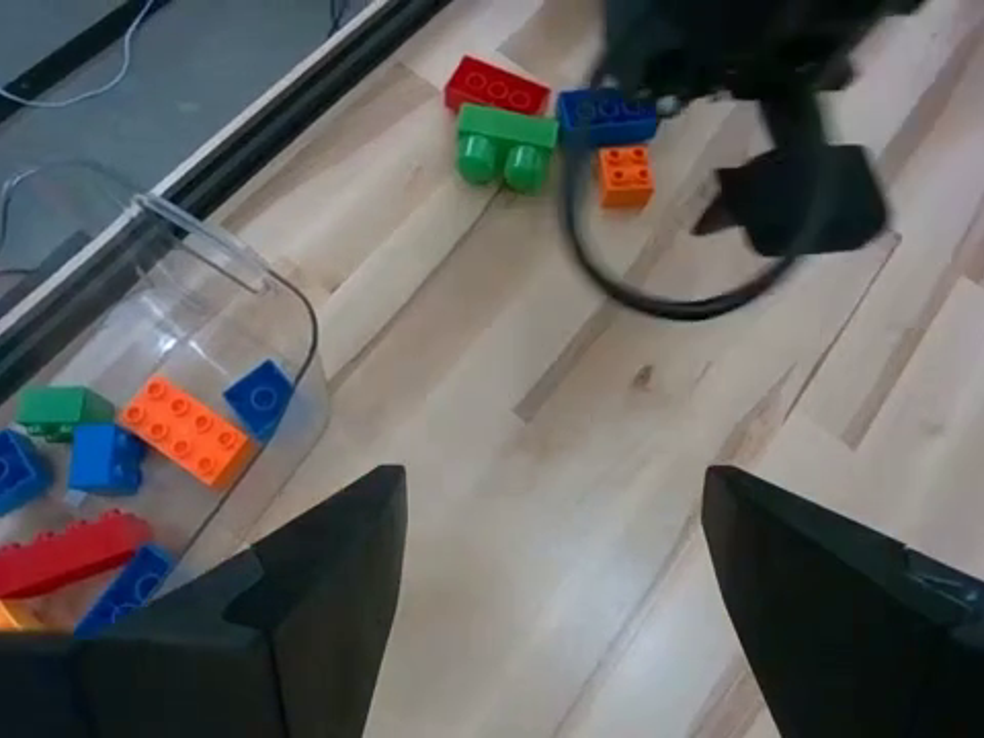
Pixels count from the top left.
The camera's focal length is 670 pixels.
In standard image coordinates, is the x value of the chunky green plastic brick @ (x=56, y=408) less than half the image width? yes
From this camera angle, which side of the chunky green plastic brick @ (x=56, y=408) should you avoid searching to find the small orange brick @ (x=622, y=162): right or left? left
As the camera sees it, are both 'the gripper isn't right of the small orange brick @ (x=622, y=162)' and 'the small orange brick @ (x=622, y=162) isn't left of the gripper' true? yes
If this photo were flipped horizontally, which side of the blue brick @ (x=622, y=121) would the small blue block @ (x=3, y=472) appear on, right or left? right
